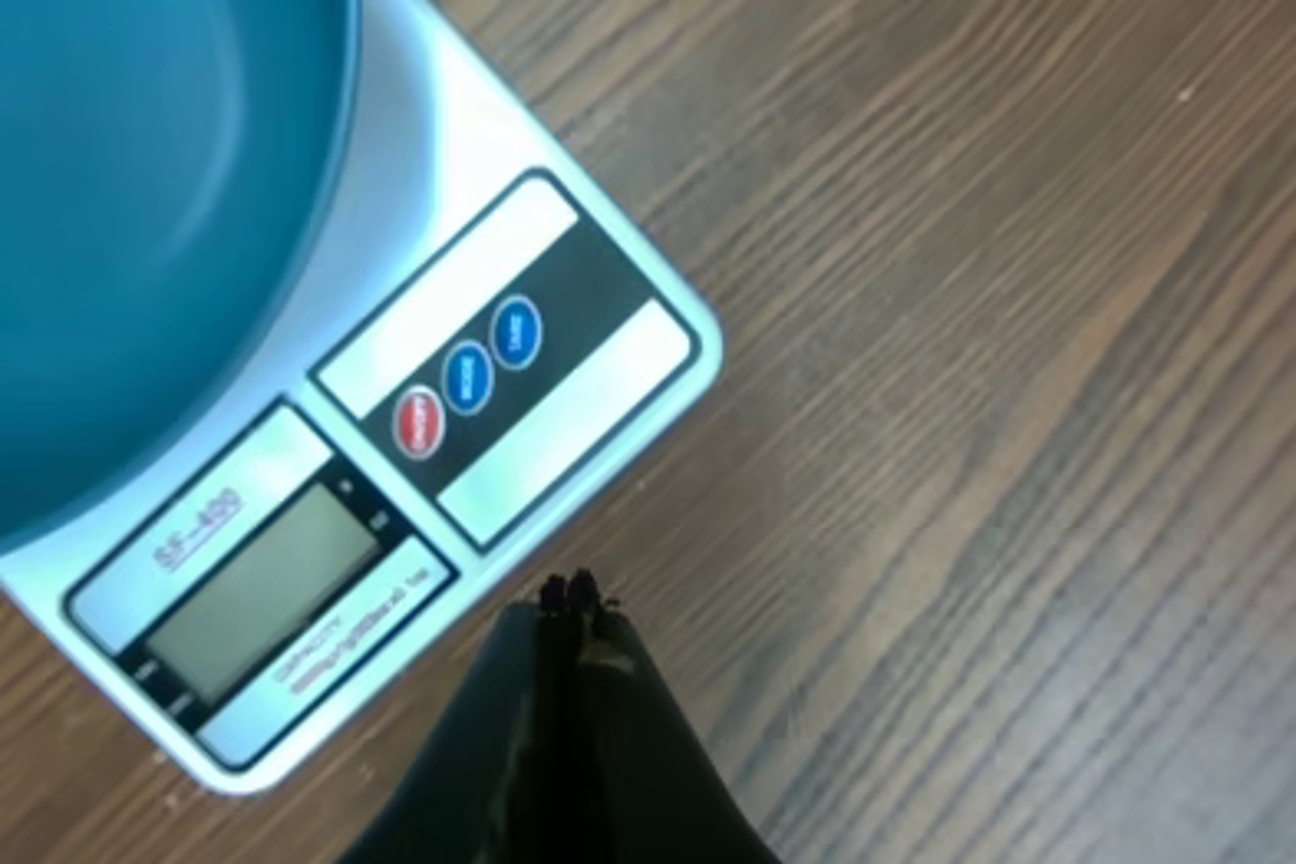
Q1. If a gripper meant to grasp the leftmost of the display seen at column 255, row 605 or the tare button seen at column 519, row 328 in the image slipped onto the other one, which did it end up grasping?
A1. the tare button

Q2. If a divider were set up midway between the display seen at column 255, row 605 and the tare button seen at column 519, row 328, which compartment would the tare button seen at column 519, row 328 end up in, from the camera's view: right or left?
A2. right

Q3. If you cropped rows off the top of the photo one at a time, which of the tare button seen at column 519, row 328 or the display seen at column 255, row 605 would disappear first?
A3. the tare button

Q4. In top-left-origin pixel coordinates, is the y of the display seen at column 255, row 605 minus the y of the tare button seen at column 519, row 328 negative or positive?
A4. positive

